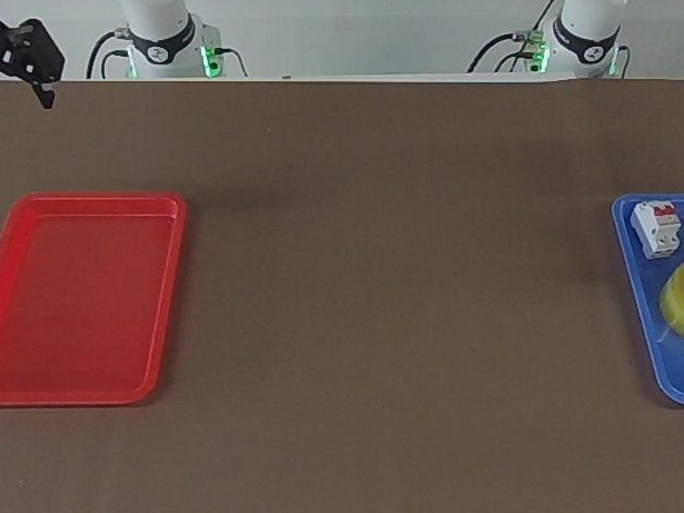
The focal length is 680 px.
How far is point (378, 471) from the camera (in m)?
0.847
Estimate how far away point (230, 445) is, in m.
0.861
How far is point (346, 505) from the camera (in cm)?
82.3
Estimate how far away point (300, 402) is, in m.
0.897
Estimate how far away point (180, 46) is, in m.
1.292
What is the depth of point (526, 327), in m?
0.965
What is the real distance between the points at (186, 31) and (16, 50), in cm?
68.6
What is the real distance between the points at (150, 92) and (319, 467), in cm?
73.1
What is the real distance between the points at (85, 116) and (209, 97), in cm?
21.4
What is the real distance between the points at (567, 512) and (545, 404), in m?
0.133
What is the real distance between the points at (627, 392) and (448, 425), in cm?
24.7
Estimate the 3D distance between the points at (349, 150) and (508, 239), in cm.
30.5
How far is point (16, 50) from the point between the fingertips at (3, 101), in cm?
9.8
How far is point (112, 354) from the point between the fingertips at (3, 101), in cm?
37.7
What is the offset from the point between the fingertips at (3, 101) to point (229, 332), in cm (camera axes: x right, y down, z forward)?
18.2, 28.2, 24.1
